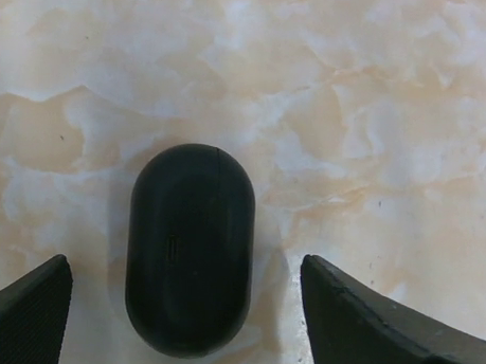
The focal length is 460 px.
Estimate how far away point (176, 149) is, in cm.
14.2
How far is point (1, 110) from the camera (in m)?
0.154
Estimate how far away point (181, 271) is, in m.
0.137
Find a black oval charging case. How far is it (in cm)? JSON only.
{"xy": [193, 193], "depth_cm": 13.8}
